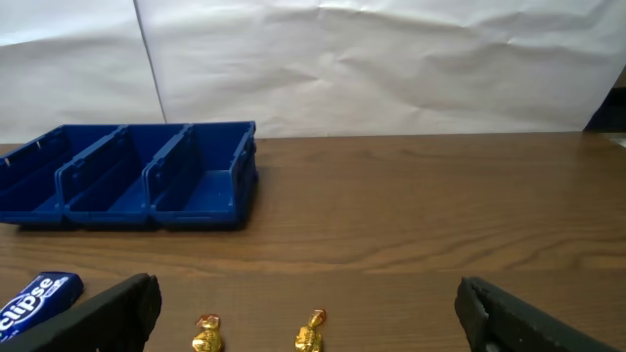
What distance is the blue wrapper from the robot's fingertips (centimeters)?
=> 29.4
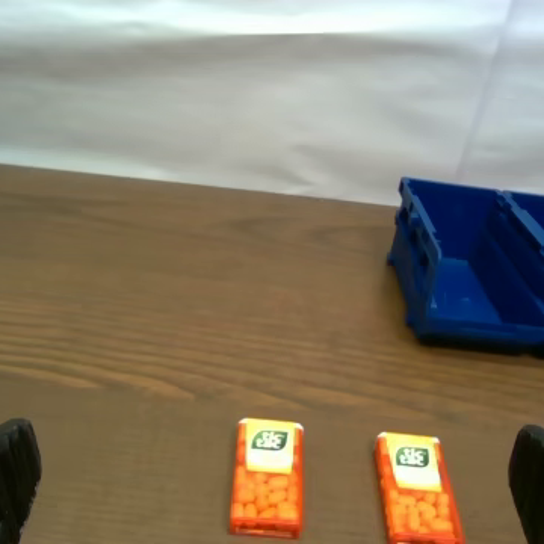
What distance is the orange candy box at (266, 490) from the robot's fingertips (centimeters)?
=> 18.3
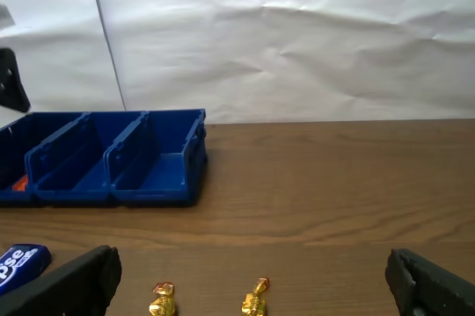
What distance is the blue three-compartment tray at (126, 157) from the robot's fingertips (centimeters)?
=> 33.7
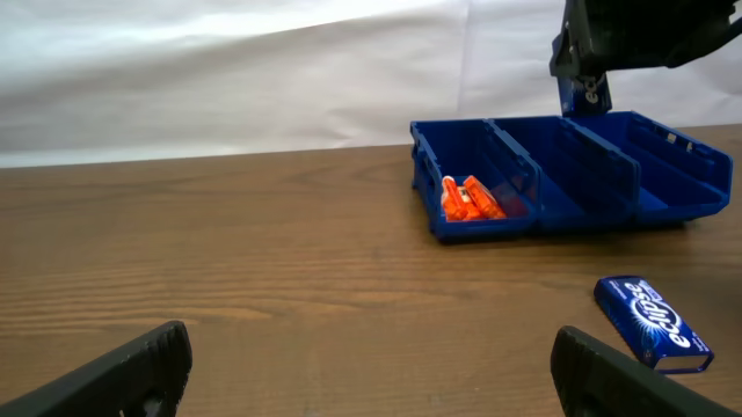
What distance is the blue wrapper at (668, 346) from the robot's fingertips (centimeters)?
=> 26.9
